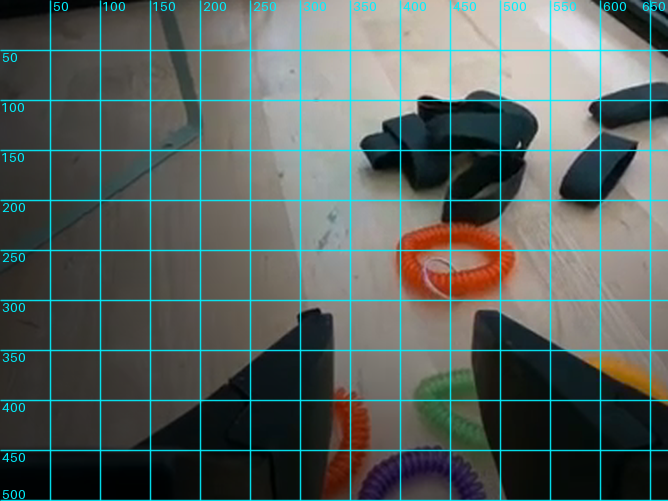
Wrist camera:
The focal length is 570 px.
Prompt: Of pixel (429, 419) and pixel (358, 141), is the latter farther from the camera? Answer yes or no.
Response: yes

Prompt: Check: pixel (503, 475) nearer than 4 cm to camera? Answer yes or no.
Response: no

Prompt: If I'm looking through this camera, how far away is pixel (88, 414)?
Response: ~23.5 cm

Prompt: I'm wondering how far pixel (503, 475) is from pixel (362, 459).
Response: ~13.2 cm

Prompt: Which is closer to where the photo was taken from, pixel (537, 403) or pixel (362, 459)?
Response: pixel (537, 403)

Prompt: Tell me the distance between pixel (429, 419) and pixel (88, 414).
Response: ~13.9 cm

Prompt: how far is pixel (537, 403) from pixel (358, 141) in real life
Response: ~29.6 cm

